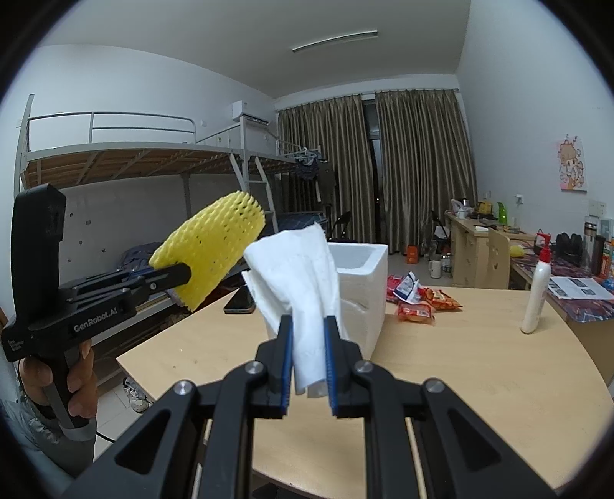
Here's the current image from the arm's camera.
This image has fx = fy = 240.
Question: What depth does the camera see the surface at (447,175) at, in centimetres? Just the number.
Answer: 297.9

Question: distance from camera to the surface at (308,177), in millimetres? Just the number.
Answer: 3016

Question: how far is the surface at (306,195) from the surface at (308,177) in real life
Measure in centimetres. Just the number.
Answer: 109.3

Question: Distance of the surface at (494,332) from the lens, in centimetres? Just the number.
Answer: 34.4

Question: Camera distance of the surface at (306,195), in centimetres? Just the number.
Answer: 410.6

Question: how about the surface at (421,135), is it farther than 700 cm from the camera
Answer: no

